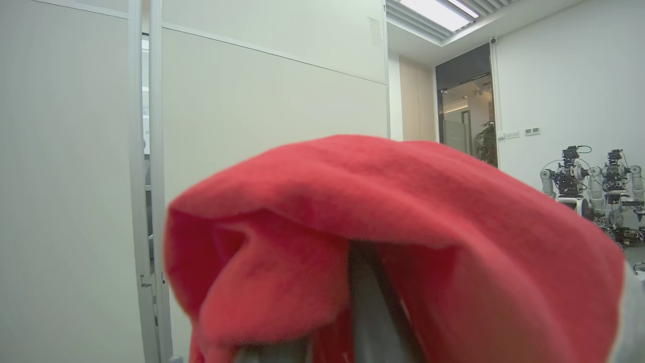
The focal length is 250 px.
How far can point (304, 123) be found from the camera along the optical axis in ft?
3.26

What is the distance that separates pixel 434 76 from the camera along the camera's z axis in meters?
4.21

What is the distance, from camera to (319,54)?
1.04 m

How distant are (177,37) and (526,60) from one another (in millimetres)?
3950

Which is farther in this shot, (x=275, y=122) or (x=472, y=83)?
(x=472, y=83)

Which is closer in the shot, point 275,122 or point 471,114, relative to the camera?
point 275,122

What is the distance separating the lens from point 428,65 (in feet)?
13.42

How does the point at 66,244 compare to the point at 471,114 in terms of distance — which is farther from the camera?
the point at 471,114

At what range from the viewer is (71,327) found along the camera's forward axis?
1.995ft

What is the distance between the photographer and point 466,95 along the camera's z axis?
379.7cm

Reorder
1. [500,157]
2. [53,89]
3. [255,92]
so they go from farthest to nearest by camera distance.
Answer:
[500,157], [255,92], [53,89]

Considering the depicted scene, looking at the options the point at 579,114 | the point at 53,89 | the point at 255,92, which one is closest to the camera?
the point at 53,89

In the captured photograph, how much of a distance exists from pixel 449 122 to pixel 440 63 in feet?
3.23

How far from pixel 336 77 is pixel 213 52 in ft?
1.67

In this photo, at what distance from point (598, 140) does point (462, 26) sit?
2120mm

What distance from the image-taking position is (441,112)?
13.667 ft

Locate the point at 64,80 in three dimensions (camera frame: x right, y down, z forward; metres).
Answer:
(-0.671, -0.259, 0.609)

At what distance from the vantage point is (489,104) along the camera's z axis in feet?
11.53

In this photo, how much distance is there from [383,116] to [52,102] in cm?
119.4

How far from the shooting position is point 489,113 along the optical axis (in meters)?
3.53

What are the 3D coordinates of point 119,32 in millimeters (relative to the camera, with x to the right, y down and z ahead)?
(-575, -419, 671)

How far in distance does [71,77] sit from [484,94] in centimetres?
436.8

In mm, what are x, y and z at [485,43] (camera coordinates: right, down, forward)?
(2341, -1961, 3439)
